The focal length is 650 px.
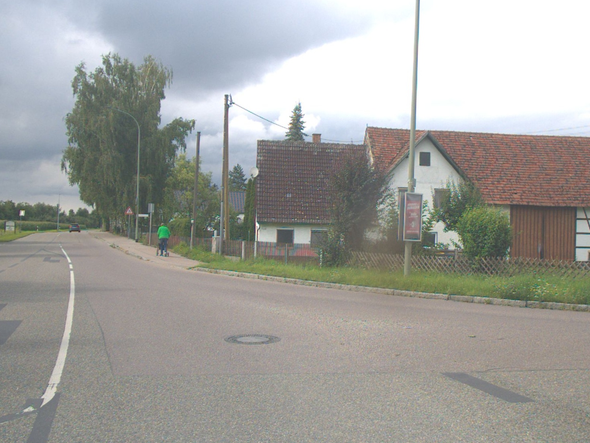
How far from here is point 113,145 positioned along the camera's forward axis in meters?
66.2

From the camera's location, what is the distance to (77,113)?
70856mm

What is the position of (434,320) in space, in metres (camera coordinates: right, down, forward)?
(2.37, 1.60, 11.01)

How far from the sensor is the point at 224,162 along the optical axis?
34.6 metres

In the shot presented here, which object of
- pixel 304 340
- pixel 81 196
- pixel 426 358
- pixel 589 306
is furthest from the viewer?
pixel 81 196

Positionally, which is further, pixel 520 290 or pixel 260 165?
pixel 260 165

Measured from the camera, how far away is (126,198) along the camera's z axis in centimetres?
6600

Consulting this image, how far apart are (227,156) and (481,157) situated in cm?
1765

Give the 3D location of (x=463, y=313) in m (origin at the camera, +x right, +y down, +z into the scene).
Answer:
(3.10, 1.61, 11.89)

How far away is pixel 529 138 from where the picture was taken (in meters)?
44.7

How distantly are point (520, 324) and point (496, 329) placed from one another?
2.92ft

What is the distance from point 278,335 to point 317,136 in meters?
35.6

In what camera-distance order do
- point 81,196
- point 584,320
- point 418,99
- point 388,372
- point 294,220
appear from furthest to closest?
point 81,196 > point 294,220 > point 418,99 > point 584,320 > point 388,372

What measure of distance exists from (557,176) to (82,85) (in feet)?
152

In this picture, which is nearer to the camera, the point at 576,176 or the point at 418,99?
the point at 418,99

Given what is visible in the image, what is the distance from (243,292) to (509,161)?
31718 millimetres

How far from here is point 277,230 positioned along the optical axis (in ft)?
129

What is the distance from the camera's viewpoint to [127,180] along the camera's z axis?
67089mm

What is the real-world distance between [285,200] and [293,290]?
2441 centimetres

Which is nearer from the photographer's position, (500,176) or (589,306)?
(589,306)

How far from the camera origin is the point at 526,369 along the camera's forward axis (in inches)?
284

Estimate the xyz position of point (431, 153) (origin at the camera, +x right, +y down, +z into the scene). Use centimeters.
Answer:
(845, -404, 4016)

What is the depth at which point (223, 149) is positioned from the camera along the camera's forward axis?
3459cm
